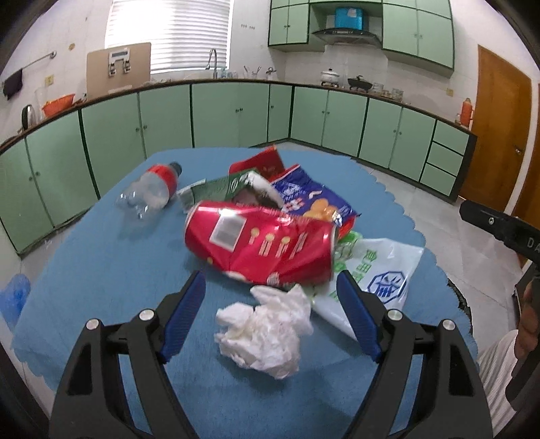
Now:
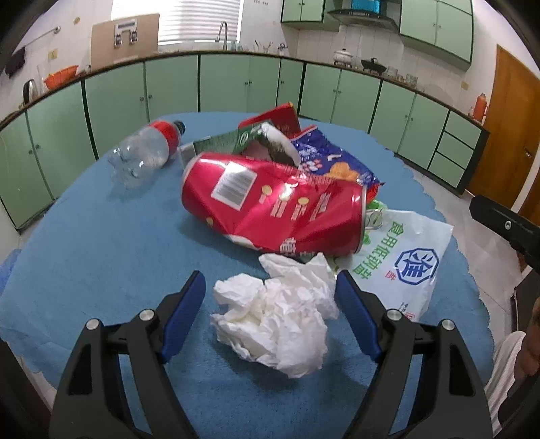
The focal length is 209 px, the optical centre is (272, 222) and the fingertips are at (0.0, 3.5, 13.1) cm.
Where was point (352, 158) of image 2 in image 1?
[331, 193]
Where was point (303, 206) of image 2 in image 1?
[285, 244]
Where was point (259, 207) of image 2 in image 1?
[249, 247]
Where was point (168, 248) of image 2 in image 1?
[177, 283]
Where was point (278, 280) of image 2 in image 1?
[265, 306]
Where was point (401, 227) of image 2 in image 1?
[374, 254]
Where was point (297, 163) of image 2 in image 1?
[280, 205]
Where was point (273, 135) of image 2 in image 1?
[259, 183]
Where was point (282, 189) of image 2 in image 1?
[268, 230]
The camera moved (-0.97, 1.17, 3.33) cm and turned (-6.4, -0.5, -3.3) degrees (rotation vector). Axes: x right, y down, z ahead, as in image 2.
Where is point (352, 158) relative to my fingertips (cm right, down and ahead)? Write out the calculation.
Same point in image 1: (331, 193)
Lens distortion: too large to triangulate
Estimated depth ≈ 20.7 cm
Right of the camera ≈ 8.7 cm
Down from the camera ≈ -6.9 cm
From the fingertips = (right, down, depth) - fingertips = (8.7, -6.9, 20.7) - (0.0, 3.5, 13.1) = (8.7, -10.4, 7.6) cm
Would closing now pinch that exact spot? no
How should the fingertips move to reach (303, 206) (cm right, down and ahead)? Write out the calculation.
Same point in image 1: (285, 244)
Lens distortion: small
With the camera's turn undone = (285, 244) rotated by (6.4, 0.5, 3.3) degrees = (286, 221)
Disparity in x = 286 - 303 = -17 px
Pixels from centre = 286 - 272 = 14 px
Depth = (focal length · move right - pixels from centre · move ahead) / disparity = (209 · (-0.97) - 14 · 3.33) / (-17) = (-202.73 - 46.62) / (-17) = -249.35 / (-17) = 14.7 cm
Right of the camera = (x - centre x) · depth / focal length = (303 - 272) · 14.7 / 209 = 2.2 cm
Down from the camera = (y - centre y) · depth / focal length = (206 - 222) · 14.7 / 209 = -1.1 cm
From the fingertips = (right, down, depth) - fingertips = (2.2, -1.1, 14.7) - (0.0, 3.5, 13.1) = (2.2, -4.6, 1.6) cm
Would closing now pinch that exact spot? no
